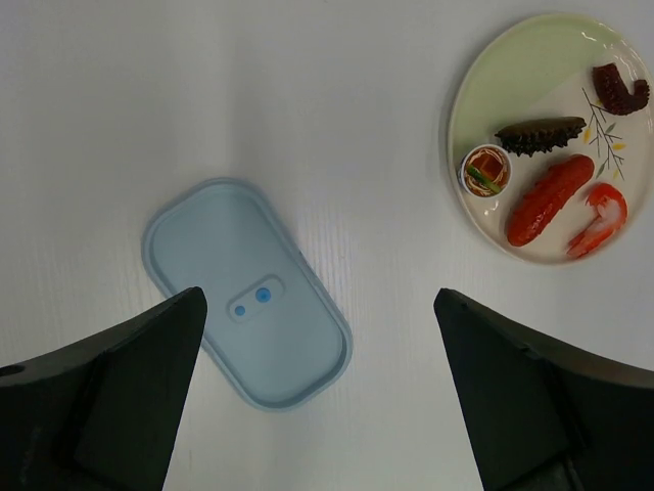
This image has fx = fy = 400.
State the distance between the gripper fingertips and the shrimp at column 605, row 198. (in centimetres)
32.4 cm.

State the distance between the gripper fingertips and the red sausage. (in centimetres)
24.6 cm.

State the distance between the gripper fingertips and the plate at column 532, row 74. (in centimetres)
29.9 cm.

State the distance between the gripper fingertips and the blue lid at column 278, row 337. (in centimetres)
17.6 cm.

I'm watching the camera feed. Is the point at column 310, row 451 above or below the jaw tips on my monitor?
Below.

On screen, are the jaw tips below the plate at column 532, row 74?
Yes.

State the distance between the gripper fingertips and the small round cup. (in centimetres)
22.9 cm.

